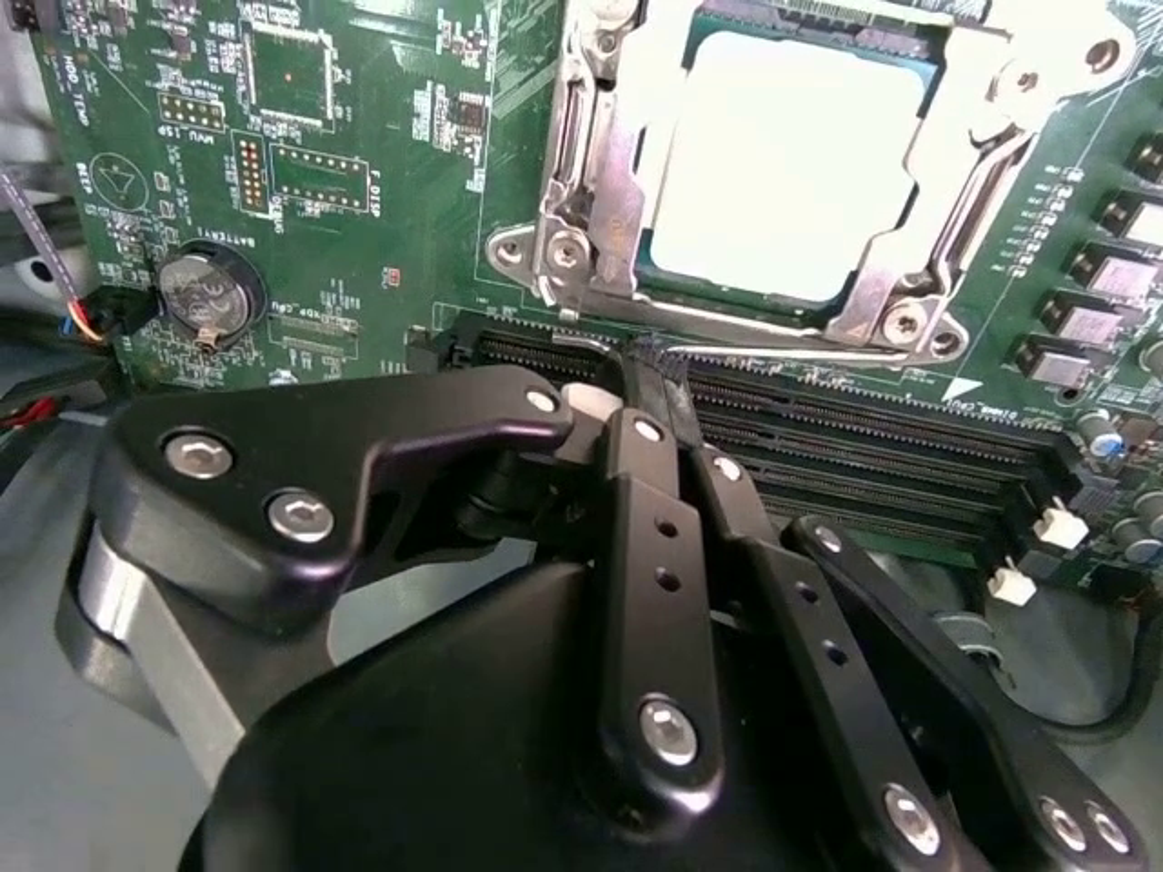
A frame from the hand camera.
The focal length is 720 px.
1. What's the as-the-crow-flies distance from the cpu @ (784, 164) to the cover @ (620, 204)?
30 millimetres
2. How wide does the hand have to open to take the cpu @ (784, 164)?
43 millimetres
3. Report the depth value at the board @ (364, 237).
153 millimetres
